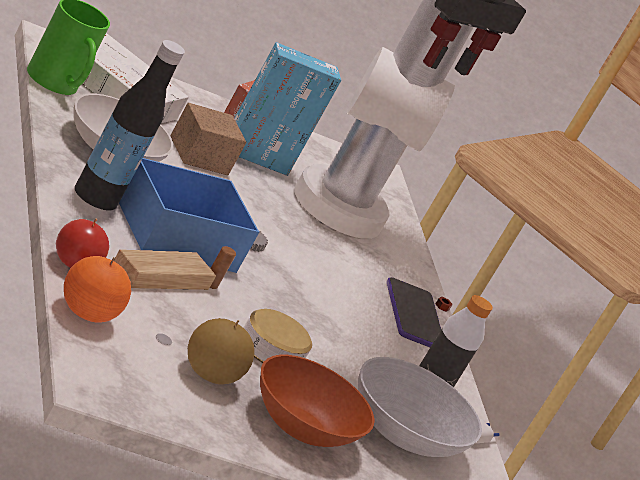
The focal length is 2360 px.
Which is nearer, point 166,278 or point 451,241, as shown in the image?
point 166,278

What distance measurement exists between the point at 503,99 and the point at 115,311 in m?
3.295

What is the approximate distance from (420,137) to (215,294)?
0.431 metres

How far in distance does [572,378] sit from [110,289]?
1581mm

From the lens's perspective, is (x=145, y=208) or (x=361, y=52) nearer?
(x=145, y=208)

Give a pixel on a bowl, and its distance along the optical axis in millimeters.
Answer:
[313,402], 2808 millimeters

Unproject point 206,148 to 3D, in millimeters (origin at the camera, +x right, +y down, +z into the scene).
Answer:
(-154, -124, 3207)

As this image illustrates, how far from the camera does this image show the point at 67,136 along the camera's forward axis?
3109 mm

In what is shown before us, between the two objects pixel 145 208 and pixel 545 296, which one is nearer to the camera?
pixel 145 208

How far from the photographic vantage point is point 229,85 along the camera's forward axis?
5146 mm

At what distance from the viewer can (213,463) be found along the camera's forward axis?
262.8cm

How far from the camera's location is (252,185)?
3.258 metres

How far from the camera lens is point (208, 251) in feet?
9.775

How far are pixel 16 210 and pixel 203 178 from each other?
1224 mm

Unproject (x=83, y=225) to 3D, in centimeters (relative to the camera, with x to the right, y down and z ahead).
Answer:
(-28.1, -1.7, 279.8)

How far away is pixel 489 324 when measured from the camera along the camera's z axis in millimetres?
4766

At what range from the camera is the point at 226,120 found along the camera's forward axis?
3.249 metres

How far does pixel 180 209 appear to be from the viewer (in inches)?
120.97

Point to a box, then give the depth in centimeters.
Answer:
[284, 107], 328.1 centimeters
